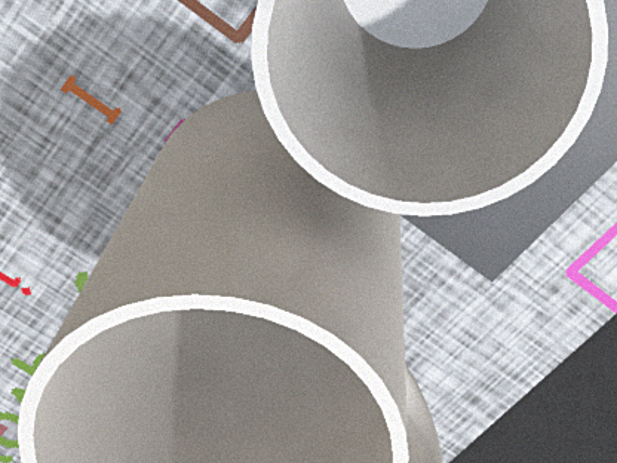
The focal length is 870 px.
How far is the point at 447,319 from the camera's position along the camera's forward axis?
0.291 metres

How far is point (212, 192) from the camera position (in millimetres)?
199

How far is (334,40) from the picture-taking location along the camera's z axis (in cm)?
21.9

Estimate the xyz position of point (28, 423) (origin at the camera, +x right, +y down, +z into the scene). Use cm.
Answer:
(-5.4, 3.7, 17.9)

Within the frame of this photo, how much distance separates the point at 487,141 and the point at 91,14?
0.123 meters

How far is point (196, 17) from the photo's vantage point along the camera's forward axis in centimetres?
24.7

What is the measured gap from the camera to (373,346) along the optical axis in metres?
0.173

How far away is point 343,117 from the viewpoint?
199 millimetres

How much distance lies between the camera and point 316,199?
0.666 feet

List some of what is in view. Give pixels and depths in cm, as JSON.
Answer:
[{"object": "cup", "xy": [429, 43], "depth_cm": 24.1}, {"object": "mug", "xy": [233, 389], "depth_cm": 25.3}]

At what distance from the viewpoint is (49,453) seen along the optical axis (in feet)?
0.624

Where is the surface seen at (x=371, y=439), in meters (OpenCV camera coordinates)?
(0.015, 0.049, 0.208)
